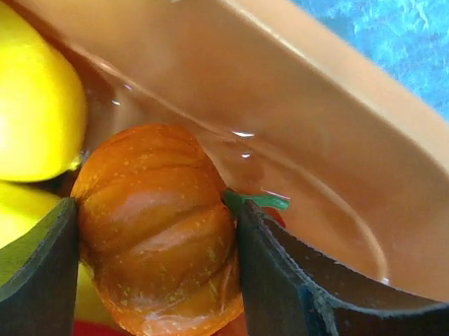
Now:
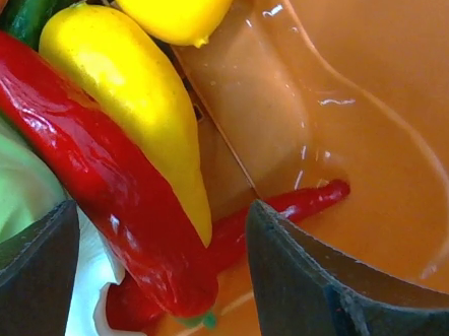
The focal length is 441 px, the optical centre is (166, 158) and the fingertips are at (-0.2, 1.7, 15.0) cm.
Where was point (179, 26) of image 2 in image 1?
[46, 165]
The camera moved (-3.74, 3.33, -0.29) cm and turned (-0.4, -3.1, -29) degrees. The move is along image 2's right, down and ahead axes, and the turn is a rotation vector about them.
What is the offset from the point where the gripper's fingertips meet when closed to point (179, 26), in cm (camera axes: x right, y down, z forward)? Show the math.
In image 1: (46, 165)
Lens distortion: small
With the camera's turn undone = (46, 165) rotated by (0.4, 3.1, 29) degrees = (82, 110)
Disparity in x = 82 - 179 = -97 px
Pixels from centre = 82 - 166 = -84 px
Depth = (focal length * move right - pixels from centre * move ahead) / disparity = (441 * (-3.74) - (-84) * (-0.29)) / (-97) = (-1649.34 - 24.36) / (-97) = -1673.7 / (-97) = 17.3 cm
Right of the camera = (x - centre x) * depth / focal length = (179 - 166) * 17.3 / 441 = 0.5 cm
Down from the camera = (y - centre y) * depth / focal length = (26 - 158) * 17.3 / 441 = -5.2 cm
From the fingertips = (right, down, depth) - fingertips = (0.5, -5.2, 17.3) - (-0.2, 1.7, 15.0) = (0.7, -6.9, 2.3) cm
Would closing now pinch that exact spot? no
